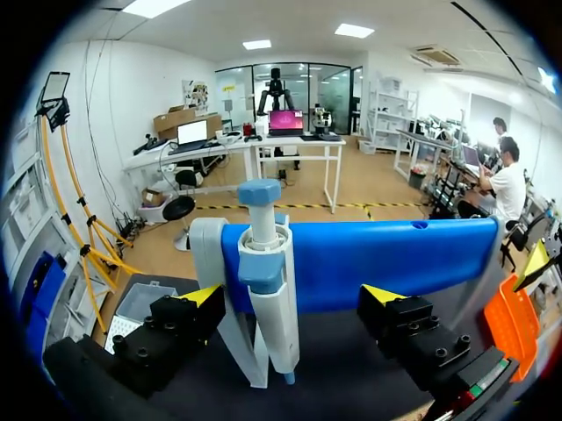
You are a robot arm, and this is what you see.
- From this vantage point, how far off is the pipette at <265, 273>? Measure in inches. Return JSON.
- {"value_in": 3}
- the blue stand at <395, 264> or the surface at <351, 181> nearer to camera
Return JSON.
- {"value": "blue stand at <395, 264>"}
- The surface at <358, 150>: more than 300 inches from the lens or not? Return JSON.
- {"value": false}
- What is the direct line distance between the blue stand at <395, 264> and the surface at <398, 214>? Measure in inches. Return JSON.
- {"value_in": 83}
- Does the surface at <159, 151> appear closer to the camera than the surface at <361, 332> in this picture? Return JSON.
- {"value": false}
